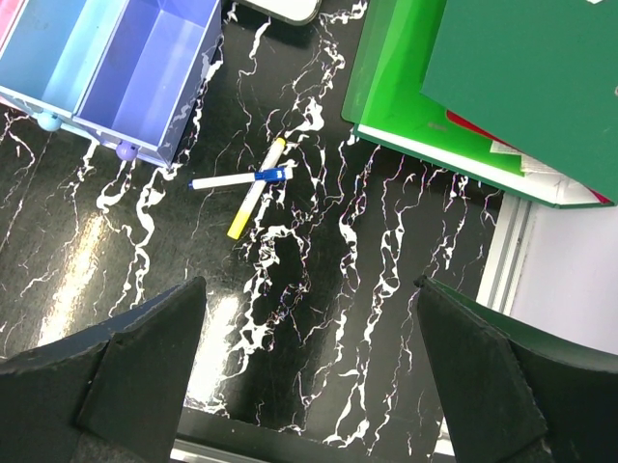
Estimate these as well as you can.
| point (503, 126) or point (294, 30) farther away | Point (294, 30) |
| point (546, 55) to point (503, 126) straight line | 9.3 centimeters |
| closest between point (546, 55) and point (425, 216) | Point (546, 55) |
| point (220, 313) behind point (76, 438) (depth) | 33.9 centimeters |
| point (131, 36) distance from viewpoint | 37.3 centimeters |
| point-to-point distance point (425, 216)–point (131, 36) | 37.1 centimeters |
